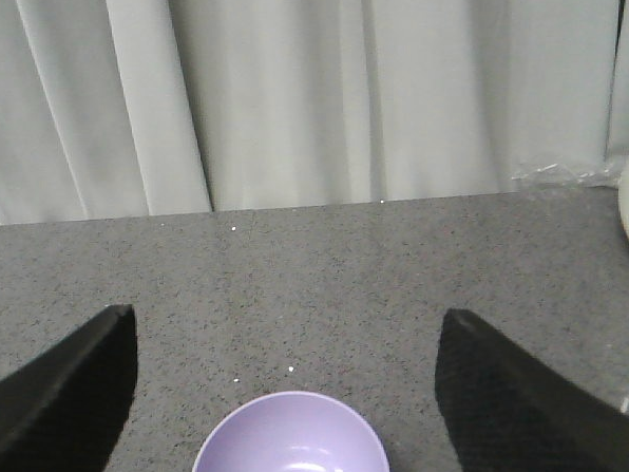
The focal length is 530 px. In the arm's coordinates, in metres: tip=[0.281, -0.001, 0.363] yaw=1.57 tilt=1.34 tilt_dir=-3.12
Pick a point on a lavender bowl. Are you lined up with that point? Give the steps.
Lavender bowl: pixel (288, 437)
Where the gripper would land, going straight down: below the picture
Gap right in the picture: about -0.017 m
Gap up in the picture: about 0.159 m
Picture right, in the arm's axes = (cos(yaw), sin(yaw)) = (cos(1.57), sin(1.57)) = (0.001, 1.000)
Picture up, in the arm's axes = (-sin(yaw), cos(yaw)) = (-1.000, 0.001)
Move = gap right * picture right + gap up * picture up = -0.017 * (0.001, 1.000) + 0.159 * (-1.000, 0.001) = (-0.159, -0.017) m
Target = tip + move = (0.281, -0.001) + (-0.159, -0.017) = (0.122, -0.018) m
Distance to move = sqrt((-0.159)^2 + (-0.017)^2) = 0.160 m
Lined up (within 0.02 m)? 0.160 >= 0.02, so no
